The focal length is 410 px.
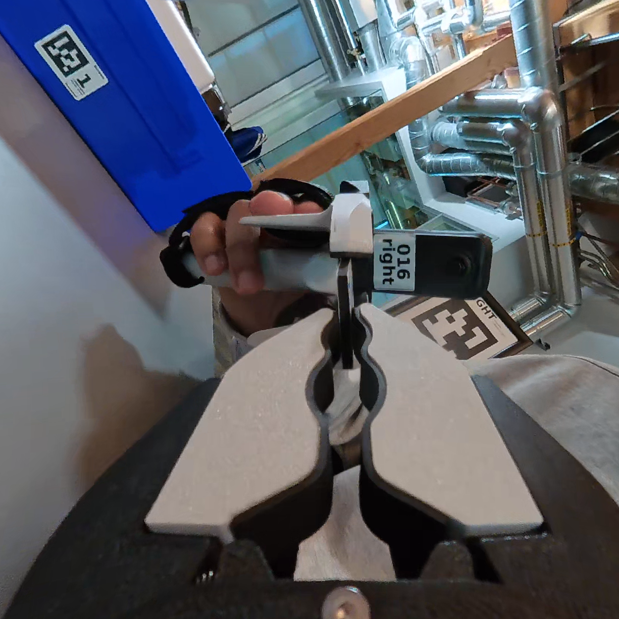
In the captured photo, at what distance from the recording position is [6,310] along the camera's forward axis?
166 mm

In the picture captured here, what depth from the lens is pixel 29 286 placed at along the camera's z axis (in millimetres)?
188

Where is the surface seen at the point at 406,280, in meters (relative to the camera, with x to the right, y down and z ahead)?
(0.070, -0.019, 0.280)

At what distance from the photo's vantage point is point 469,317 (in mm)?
943

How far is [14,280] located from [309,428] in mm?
159

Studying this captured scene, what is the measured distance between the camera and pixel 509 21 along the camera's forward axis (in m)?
2.678

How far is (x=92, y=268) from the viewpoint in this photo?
249 millimetres

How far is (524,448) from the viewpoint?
2.77 inches

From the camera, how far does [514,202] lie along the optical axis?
3.417 metres

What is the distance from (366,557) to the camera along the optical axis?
0.879ft

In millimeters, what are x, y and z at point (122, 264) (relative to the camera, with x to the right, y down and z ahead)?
(-123, -28, 294)

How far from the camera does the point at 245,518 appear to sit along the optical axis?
0.210 ft

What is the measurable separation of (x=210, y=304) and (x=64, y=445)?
0.980 feet

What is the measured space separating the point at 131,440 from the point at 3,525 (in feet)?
0.236

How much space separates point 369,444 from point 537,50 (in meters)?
3.121

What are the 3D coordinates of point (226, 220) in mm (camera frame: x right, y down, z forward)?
(-45, -49, 245)
